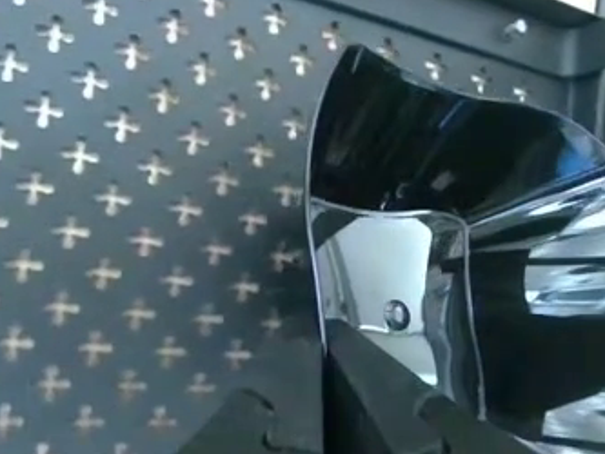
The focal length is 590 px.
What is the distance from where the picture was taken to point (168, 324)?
0.13m

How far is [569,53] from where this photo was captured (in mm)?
182

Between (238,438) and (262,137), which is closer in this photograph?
(238,438)

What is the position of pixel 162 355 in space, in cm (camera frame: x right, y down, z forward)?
(-3.2, 2.9, 13.1)

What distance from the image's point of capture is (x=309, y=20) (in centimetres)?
14.6

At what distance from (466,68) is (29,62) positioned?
114 mm

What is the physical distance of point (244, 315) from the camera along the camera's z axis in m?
0.14

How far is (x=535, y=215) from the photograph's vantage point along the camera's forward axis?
147mm

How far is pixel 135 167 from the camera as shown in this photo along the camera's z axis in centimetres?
12.8

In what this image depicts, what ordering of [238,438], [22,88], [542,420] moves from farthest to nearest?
[542,420] → [22,88] → [238,438]

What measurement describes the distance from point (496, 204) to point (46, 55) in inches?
4.31

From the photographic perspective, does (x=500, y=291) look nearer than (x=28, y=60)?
No

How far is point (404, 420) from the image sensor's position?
68 mm

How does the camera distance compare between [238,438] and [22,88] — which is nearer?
[238,438]

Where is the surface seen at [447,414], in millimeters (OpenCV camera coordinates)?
(17, 22, 70)

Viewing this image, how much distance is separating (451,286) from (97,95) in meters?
0.10

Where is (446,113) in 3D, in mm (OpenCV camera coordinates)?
(32, -26, 135)

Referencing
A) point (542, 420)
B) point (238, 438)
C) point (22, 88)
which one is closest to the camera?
point (238, 438)

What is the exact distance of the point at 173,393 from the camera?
0.433 ft

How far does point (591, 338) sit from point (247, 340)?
8.0 centimetres

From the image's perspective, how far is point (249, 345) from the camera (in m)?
0.14

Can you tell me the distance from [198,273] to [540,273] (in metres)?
0.08
